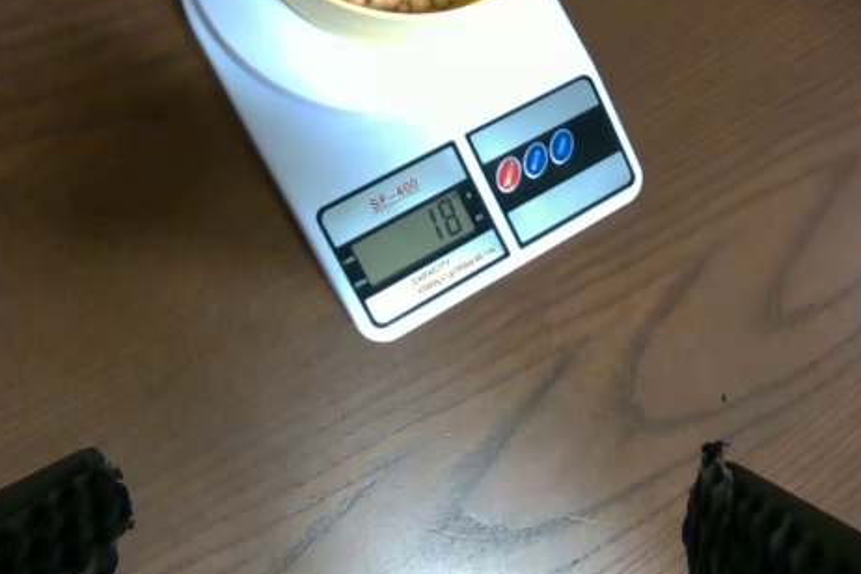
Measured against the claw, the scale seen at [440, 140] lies right.
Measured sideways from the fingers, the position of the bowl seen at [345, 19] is 22 mm left.
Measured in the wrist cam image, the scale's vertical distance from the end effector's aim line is 13 mm up.
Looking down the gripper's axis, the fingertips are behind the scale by 187 mm.
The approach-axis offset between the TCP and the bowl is 150 mm.
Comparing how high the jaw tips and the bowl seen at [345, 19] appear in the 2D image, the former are lower.
